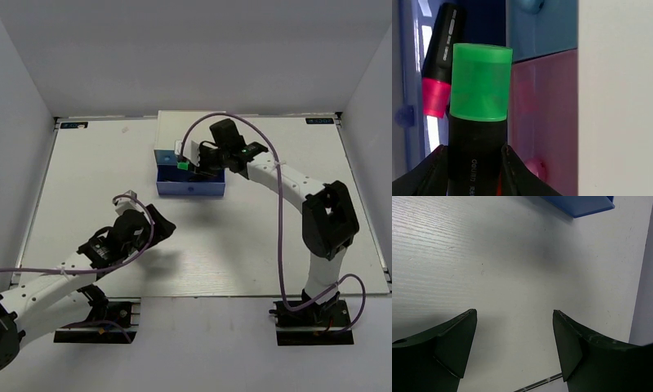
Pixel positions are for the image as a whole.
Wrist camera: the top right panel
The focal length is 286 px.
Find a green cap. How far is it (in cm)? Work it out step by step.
Position in the image: (481, 83)
Edge pixels: (477, 120), (483, 45)
Apparent size = √((483 - 477)² + (120 - 45)²) = 75 px
Actual size ≈ 3.3 cm
Depth = focal length · actual size / apparent size = 286 · 3.3 / 75 = 12.6 cm
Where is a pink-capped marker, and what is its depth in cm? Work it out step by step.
Position in the image: (439, 62)
Edge pixels: (427, 122), (453, 3)
Apparent size = √((453 - 427)² + (122 - 3)²) = 122 px
Actual size ≈ 11.4 cm
Depth = focal length · actual size / apparent size = 286 · 11.4 / 122 = 26.7 cm
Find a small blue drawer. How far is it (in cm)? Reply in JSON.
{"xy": [541, 7], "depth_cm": 17.6}
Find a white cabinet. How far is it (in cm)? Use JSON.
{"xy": [647, 73], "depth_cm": 16.9}
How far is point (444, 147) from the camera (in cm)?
14.1
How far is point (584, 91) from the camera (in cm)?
15.0
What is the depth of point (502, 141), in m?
0.14
